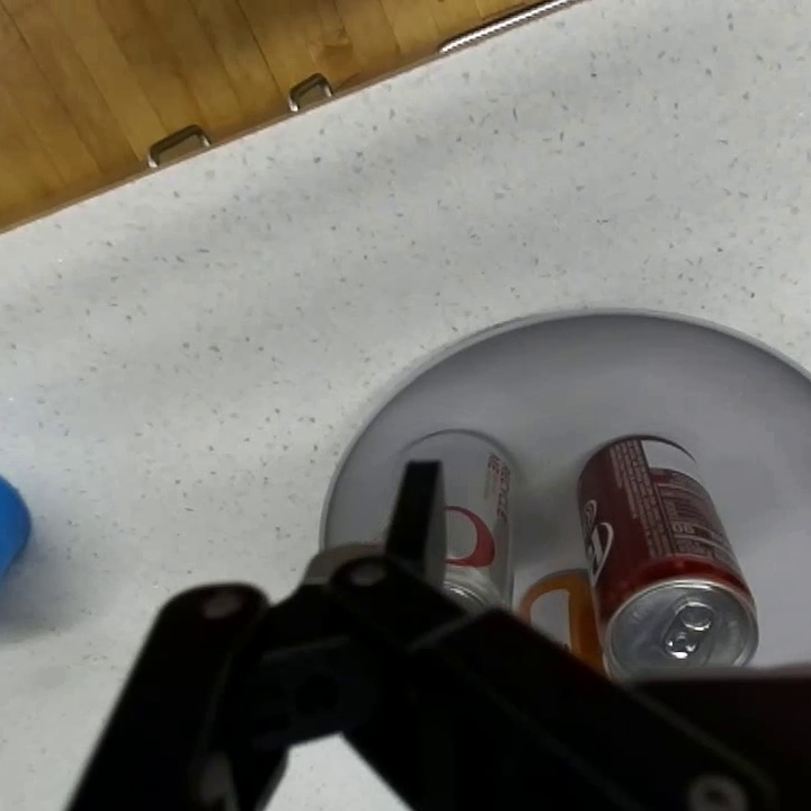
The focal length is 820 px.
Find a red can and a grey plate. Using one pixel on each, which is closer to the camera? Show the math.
Red can: at (670, 589), depth ≈ 28.2 cm
Grey plate: at (561, 381), depth ≈ 35.8 cm
Comparison: 28.2 < 35.8
Answer: red can
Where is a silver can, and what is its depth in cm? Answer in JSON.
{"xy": [475, 463], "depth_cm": 34.7}
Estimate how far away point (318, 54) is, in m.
1.114
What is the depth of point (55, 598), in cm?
42.2
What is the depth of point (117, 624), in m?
0.429
